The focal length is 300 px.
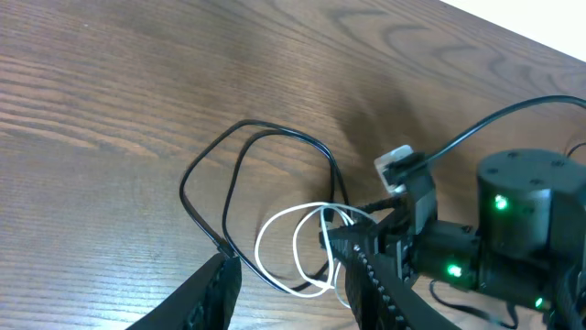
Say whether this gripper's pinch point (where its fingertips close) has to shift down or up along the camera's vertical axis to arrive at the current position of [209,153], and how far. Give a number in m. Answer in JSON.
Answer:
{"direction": "up", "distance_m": 0.048}

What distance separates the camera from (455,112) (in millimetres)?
507

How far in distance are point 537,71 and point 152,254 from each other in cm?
76.5

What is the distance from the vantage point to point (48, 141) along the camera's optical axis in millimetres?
305

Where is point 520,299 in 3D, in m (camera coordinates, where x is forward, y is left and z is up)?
(0.226, -0.173, -0.103)

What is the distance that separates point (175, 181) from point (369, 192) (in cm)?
26.1

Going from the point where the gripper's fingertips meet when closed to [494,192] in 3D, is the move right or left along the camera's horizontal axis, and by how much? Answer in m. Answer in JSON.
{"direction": "right", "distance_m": 0.139}

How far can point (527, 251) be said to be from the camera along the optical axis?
213 mm

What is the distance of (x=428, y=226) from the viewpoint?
27.7 cm

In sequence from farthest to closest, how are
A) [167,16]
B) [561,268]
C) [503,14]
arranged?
[503,14] > [167,16] > [561,268]

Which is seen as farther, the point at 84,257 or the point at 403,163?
the point at 84,257

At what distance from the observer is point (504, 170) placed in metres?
0.210

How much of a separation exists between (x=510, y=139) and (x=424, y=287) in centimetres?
32.6

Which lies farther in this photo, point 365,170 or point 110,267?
point 365,170

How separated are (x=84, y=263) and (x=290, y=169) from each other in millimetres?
249

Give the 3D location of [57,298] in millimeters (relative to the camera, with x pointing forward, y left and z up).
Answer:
(294, 238, -133)

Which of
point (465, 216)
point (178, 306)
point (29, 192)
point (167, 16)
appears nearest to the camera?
point (178, 306)

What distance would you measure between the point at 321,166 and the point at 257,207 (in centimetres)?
10.5

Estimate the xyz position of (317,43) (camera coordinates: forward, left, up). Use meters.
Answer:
(0.428, -0.032, 0.175)

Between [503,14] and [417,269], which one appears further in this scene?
[503,14]

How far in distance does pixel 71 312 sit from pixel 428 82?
0.566 meters

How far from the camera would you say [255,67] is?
39.2 centimetres

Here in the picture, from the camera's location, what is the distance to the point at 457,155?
1.631 feet

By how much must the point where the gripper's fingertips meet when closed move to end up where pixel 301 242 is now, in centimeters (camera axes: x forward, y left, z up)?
(29.2, -0.9, -6.7)

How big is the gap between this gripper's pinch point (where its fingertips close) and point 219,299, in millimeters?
24

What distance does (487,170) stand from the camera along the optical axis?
8.44 inches

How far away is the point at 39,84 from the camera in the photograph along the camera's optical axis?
308 mm
